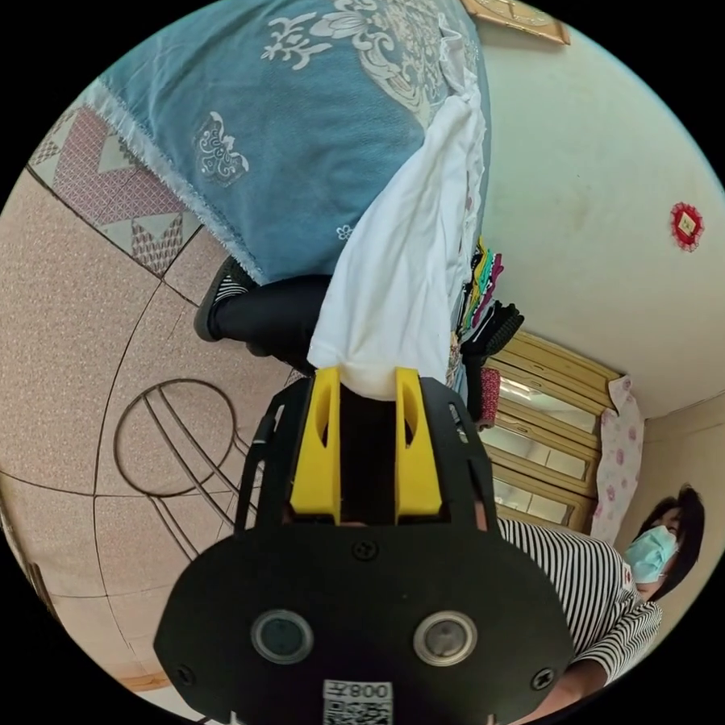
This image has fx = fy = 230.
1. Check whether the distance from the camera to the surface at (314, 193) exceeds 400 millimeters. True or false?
false
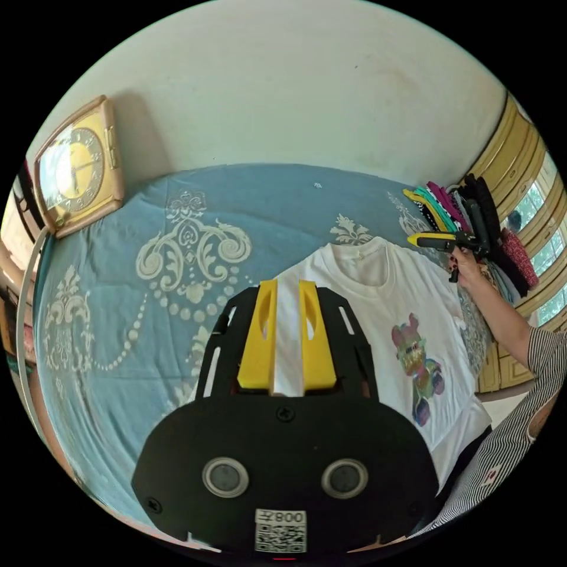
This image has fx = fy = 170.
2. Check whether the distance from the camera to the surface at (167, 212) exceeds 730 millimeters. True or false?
false
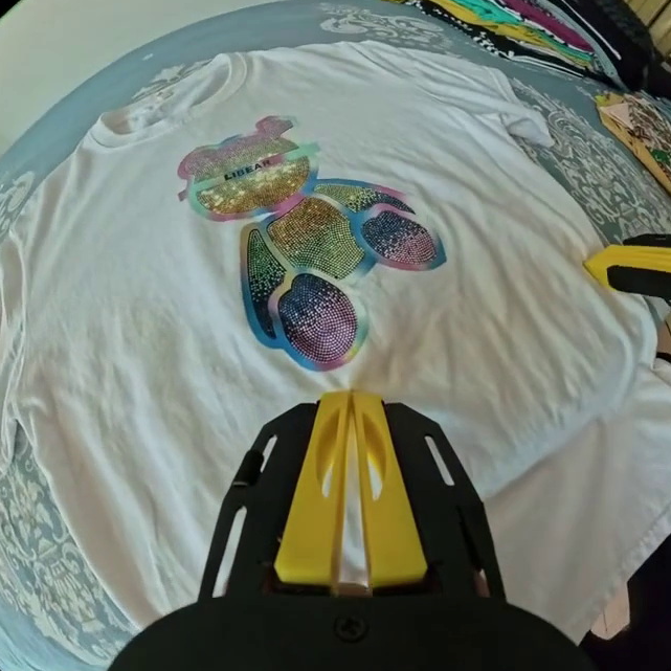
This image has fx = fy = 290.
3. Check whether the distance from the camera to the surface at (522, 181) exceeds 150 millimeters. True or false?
true
